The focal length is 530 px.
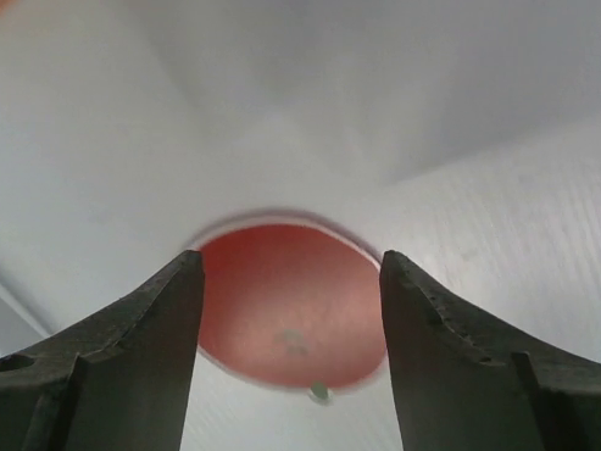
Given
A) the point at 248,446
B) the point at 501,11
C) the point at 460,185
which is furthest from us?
the point at 248,446

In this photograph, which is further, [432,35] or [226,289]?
[226,289]

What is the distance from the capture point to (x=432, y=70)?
0.487 feet

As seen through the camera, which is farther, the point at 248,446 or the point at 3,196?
the point at 248,446

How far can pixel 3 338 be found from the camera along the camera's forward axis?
0.248 meters

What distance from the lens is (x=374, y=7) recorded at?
0.144 m

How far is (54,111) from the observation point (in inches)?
7.24

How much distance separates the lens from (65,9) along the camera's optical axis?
165mm

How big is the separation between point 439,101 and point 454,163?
20 mm

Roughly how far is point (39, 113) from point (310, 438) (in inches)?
6.71

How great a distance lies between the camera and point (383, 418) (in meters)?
0.216

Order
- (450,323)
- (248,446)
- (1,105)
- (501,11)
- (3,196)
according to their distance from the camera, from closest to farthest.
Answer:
1. (450,323)
2. (501,11)
3. (1,105)
4. (3,196)
5. (248,446)

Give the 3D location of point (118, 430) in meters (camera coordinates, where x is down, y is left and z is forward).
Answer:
(0.030, 0.027, 0.078)

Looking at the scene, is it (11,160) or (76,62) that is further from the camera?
(11,160)

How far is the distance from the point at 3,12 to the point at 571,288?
20.8 centimetres

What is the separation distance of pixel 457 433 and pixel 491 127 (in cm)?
9.8

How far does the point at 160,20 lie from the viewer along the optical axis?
0.160 m

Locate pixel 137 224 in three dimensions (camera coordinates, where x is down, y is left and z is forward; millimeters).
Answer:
(0, 62, 199)

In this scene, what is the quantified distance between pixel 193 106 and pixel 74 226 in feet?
0.247

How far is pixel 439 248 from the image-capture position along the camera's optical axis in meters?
0.174

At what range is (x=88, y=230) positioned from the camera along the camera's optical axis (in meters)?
0.206

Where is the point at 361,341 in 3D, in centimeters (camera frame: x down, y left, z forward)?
(4.3, -2.3, 19.9)

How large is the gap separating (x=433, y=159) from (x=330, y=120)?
34 millimetres
